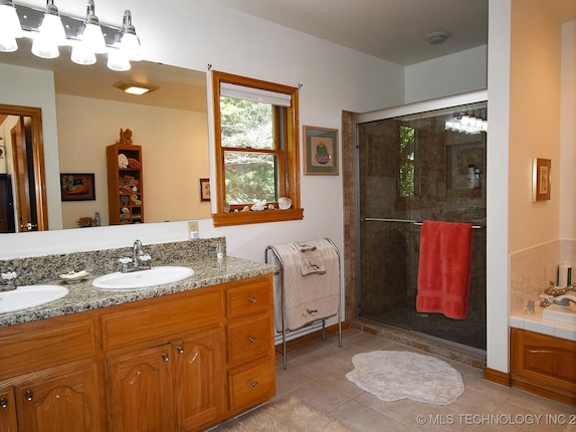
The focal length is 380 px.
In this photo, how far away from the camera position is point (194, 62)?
249 centimetres

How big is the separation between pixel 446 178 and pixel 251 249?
162 centimetres

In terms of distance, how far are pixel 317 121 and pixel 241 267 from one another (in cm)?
162

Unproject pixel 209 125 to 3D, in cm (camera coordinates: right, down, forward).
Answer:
(-53, -61, 257)

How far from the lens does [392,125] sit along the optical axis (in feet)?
10.9

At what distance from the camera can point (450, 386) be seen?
248 cm

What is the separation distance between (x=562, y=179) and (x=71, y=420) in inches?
144

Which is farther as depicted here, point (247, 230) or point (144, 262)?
point (247, 230)

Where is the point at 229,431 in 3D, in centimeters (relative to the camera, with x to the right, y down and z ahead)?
(-31, 114, 202)

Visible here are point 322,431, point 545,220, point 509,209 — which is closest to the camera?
point 322,431

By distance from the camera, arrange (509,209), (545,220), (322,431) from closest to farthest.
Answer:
1. (322,431)
2. (509,209)
3. (545,220)

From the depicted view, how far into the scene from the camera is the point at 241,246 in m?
2.78

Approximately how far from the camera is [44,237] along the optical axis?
1954 mm

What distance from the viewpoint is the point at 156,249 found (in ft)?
7.47

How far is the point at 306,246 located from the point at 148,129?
1.39 m

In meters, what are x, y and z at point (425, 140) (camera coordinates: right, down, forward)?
(1.11, -0.61, 3.13)

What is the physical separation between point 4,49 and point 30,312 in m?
1.27

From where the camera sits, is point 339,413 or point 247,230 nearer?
point 339,413

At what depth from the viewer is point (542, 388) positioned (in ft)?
7.76

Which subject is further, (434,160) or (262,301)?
(434,160)

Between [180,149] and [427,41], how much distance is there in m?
2.43

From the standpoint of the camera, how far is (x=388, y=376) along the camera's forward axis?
8.59 feet

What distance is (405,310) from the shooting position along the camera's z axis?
337 cm
